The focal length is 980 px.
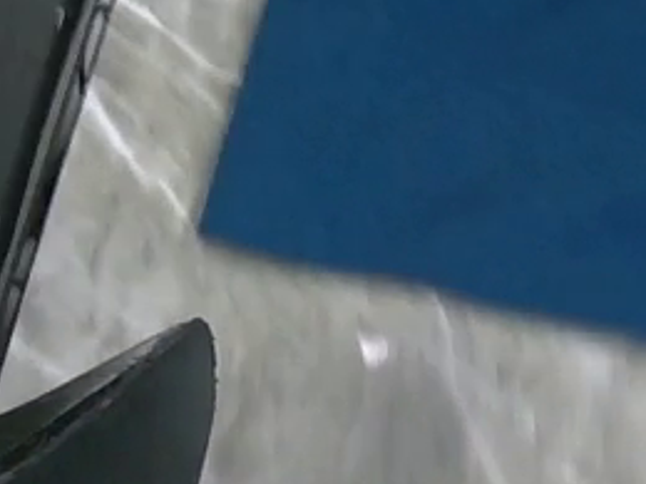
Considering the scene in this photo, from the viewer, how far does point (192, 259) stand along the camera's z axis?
214 mm

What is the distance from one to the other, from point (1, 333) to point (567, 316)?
121 mm

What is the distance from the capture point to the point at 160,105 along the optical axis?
0.686 ft

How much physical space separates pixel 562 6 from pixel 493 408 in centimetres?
9.2

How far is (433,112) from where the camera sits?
21.0cm

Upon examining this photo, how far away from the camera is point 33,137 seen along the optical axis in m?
0.21

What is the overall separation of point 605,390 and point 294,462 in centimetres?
7.3

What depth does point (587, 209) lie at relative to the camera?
8.41 inches

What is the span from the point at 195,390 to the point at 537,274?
98 millimetres

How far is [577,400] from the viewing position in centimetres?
22.1

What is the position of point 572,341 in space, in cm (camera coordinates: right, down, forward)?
(5.7, 2.3, 21.9)

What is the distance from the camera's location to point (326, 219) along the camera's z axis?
212 mm

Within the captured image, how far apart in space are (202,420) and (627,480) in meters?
0.12

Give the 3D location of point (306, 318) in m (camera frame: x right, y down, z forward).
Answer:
(-0.003, 0.017, 0.216)

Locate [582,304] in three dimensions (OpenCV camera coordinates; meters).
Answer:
(0.059, 0.014, 0.217)

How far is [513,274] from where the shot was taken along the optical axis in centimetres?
21.6

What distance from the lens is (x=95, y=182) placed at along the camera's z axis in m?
0.21
